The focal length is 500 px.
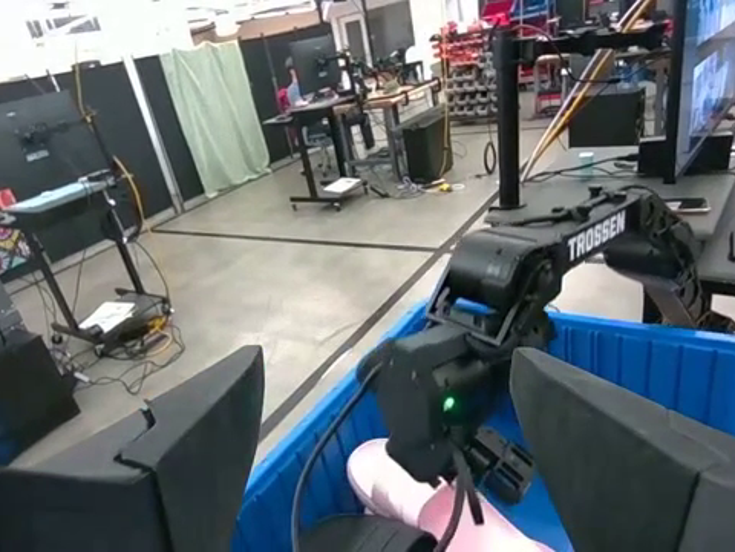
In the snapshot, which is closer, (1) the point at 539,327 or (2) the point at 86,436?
(1) the point at 539,327

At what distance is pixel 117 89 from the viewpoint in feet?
15.457

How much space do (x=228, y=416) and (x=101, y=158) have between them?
3.307 m

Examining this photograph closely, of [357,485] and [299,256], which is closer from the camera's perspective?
[357,485]

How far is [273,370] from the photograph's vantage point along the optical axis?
246.9 cm

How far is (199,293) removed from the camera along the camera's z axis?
345.1 cm

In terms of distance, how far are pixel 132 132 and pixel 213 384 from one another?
5554 mm

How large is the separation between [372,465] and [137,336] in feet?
9.214

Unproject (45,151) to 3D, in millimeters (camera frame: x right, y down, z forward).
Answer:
(-1799, -696, 2669)

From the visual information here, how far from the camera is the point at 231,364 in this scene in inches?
3.70

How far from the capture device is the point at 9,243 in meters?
3.788

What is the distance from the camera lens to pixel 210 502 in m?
0.074

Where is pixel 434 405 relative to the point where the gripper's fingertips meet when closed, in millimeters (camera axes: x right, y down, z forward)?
(40, 69, 233)

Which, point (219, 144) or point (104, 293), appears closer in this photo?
point (104, 293)

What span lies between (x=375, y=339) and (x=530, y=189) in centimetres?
141.5

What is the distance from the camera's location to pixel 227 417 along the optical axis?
0.262ft

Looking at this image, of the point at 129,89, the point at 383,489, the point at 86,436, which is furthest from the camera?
the point at 129,89

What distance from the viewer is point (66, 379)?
2479 mm

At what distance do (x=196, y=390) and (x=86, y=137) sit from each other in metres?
3.287

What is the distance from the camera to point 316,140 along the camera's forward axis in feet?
16.636

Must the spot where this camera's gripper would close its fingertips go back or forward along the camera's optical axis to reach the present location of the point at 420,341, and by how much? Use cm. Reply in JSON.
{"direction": "forward", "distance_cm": 24.3}

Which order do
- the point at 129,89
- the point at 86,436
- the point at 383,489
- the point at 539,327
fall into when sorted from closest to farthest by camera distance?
1. the point at 539,327
2. the point at 383,489
3. the point at 86,436
4. the point at 129,89

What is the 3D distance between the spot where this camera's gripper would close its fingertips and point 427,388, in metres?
0.239

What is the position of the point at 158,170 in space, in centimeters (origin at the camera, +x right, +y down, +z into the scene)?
(-222.3, -111.3, 516.3)

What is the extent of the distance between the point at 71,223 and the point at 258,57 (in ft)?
11.436

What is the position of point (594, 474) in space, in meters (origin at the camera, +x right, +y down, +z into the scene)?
(0.035, 0.031, 0.078)

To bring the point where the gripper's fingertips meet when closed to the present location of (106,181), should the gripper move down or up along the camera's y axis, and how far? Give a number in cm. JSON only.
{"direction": "up", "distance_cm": 57.6}
